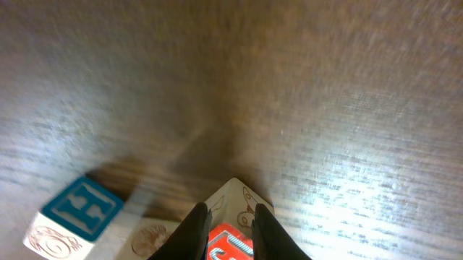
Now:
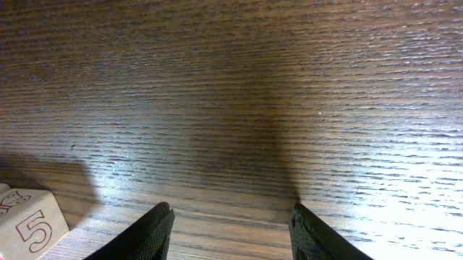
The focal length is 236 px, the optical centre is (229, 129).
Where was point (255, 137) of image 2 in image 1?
[230, 141]
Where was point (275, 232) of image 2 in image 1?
hidden
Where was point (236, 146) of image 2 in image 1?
[213, 146]
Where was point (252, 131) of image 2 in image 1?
[228, 136]
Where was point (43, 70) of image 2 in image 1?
[45, 49]
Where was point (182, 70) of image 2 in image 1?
[180, 79]
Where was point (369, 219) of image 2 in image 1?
[301, 211]
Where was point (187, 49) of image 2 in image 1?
[188, 63]
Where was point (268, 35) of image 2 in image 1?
[254, 68]
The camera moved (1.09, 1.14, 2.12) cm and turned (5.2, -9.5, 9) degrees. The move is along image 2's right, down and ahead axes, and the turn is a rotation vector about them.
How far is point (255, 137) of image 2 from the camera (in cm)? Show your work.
Same point in image 1: (230, 141)
Lens distortion: small
With the camera's turn undone = (230, 141) rotated by (-5.2, 9.5, -9) degrees = (273, 160)
Shift in y = 160 - 137 = 23 px
Pixels from centre = 160 - 129 = 31 px
Depth = (focal length * move down - pixels from centre * move ahead) / shift = (236 * 1.14 - 31 * 2.12) / 23 = (269.04 - 65.72) / 23 = 203.32 / 23 = 8.8 cm
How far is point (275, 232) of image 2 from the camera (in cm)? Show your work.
Same point in image 1: hidden, so can't triangulate
Depth ≈ 10.3 cm
